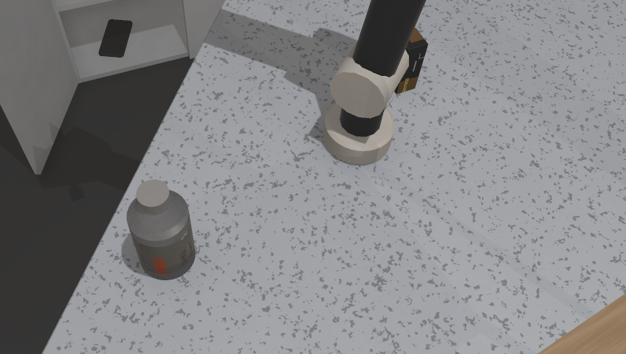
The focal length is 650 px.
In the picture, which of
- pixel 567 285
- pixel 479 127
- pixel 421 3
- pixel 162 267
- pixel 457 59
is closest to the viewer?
pixel 421 3

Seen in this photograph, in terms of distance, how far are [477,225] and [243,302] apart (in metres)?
0.28

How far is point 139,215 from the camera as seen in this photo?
610mm

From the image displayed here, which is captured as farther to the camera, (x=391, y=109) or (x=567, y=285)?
(x=391, y=109)

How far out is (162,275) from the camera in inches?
26.67

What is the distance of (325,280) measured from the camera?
701 millimetres

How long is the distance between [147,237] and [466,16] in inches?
23.24

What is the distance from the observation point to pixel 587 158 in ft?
2.70

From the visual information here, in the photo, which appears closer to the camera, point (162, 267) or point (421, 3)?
point (421, 3)

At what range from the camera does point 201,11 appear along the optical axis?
1733mm

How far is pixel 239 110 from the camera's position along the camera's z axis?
2.705 feet

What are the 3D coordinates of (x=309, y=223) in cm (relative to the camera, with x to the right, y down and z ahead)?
(-0.4, 5.2, 73.9)

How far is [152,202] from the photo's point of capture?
595mm

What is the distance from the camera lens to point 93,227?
1534 mm

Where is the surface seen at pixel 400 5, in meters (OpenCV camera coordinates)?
(0.080, -0.158, 0.598)

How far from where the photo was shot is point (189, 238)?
2.152 ft

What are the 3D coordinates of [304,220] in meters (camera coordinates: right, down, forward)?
(-0.010, 0.049, 0.741)

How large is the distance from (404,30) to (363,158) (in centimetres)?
19.2

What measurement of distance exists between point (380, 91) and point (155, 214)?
26.0cm

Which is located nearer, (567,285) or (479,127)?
(567,285)

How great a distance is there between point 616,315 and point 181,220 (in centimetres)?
43.8

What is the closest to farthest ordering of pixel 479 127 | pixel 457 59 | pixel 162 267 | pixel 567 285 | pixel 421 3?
1. pixel 421 3
2. pixel 162 267
3. pixel 567 285
4. pixel 479 127
5. pixel 457 59

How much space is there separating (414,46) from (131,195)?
0.38 m
